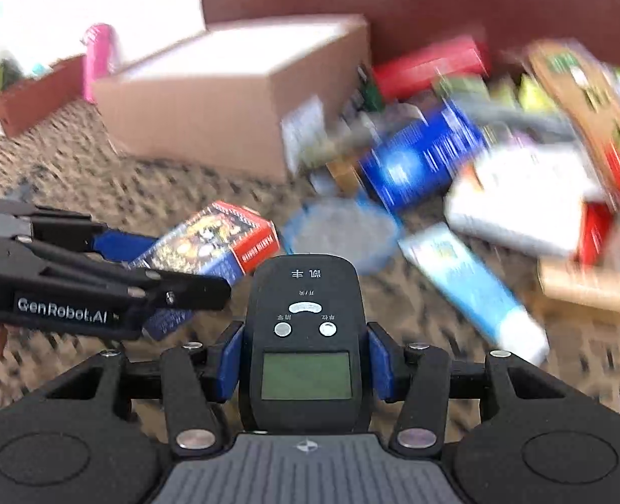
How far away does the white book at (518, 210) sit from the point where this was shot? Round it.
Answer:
~27 cm
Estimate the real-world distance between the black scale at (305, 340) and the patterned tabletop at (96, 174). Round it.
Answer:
~47 cm
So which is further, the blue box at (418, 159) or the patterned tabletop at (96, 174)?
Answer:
the patterned tabletop
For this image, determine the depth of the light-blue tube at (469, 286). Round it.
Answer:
~25 cm
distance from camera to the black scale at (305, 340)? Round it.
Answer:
~11 cm
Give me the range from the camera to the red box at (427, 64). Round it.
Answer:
~39 cm
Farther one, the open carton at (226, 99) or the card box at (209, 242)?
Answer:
the open carton
